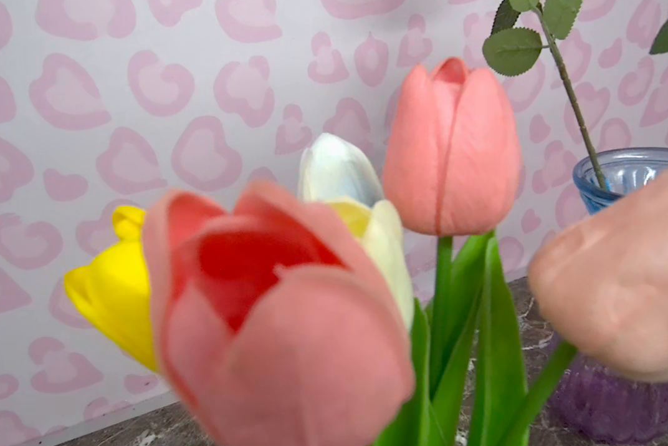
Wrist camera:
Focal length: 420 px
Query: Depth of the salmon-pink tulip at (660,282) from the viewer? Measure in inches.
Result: Close to 3.2 inches.
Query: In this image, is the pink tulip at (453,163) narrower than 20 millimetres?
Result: no
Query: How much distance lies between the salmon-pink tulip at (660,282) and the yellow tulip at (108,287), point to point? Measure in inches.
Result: approx 4.4 inches
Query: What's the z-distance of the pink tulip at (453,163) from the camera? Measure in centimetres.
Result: 9.9 centimetres.
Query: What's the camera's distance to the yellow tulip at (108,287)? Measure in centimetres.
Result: 8.9 centimetres or so.
